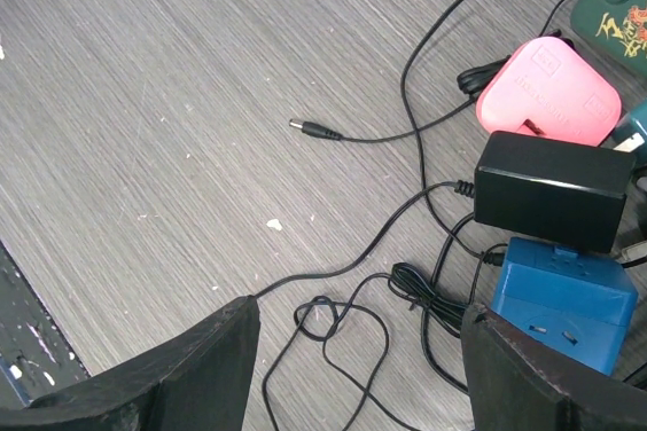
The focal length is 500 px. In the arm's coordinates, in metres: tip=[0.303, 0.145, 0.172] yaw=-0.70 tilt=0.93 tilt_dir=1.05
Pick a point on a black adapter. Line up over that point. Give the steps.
Black adapter: pixel (551, 183)
Spot straight below the gripper: (423, 290)
Gap right in the picture ≈ 0.067 m
Gap up in the picture ≈ 0.052 m
Picture right, in the arm's axes = (cos(yaw), sin(yaw)) = (cos(-0.70), sin(-0.70)) = (0.765, -0.644)
Picture up, in the arm's axes = (-sin(yaw), cos(yaw)) = (0.644, 0.765)
Move = gap right * picture right + gap up * picture up = 0.067 * (0.765, -0.644) + 0.052 * (0.644, 0.765) = (0.085, -0.003) m
Target = tip + move = (0.303, 0.145) + (0.085, -0.003) = (0.388, 0.142) m
Length of the move = sqrt(0.085^2 + (-0.003)^2) = 0.085 m
Already lined up (within 0.02 m)? 0.085 >= 0.02, so no
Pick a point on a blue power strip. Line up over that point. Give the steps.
Blue power strip: pixel (564, 297)
Spot straight below the gripper: (423, 290)
Gap right in the picture ≈ 0.072 m
Gap up in the picture ≈ 0.000 m
Picture right, in the arm's axes = (cos(yaw), sin(yaw)) = (cos(-0.70), sin(-0.70)) = (0.765, -0.644)
Picture up, in the arm's axes = (-sin(yaw), cos(yaw)) = (0.644, 0.765)
Move = gap right * picture right + gap up * picture up = 0.072 * (0.765, -0.644) + 0.000 * (0.644, 0.765) = (0.055, -0.046) m
Target = tip + move = (0.303, 0.145) + (0.055, -0.046) = (0.358, 0.099) m
Length of the move = sqrt(0.055^2 + (-0.046)^2) = 0.072 m
Already lined up (within 0.02 m)? 0.072 >= 0.02, so no
